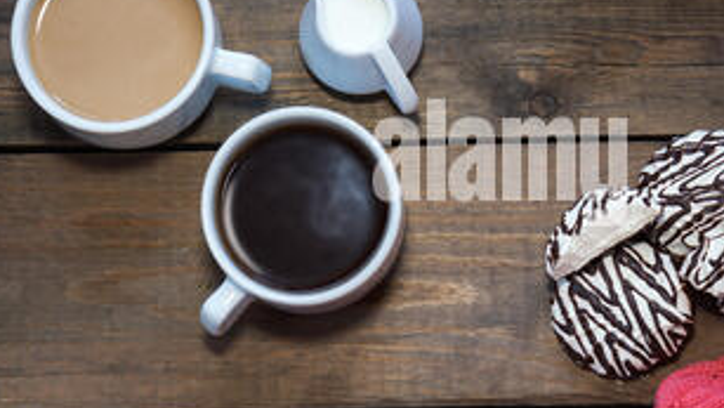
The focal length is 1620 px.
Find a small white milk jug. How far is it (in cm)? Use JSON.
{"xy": [362, 34], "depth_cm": 67.3}
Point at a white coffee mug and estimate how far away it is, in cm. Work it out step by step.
Position in the image: (173, 109)
Edge pixels: (17, 1), (262, 93)
Apparent span = √((262 − 17)² + (93 − 1)²) = 262 px
Physical span ≈ 10.6 cm
Distance = focal length × physical span ÷ apparent span = 1620 × 10.6 ÷ 262 = 65.5 cm
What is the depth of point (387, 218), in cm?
65.4
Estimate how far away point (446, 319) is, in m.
0.687
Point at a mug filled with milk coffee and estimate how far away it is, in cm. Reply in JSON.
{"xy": [123, 43], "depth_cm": 66.6}
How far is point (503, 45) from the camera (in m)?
0.701
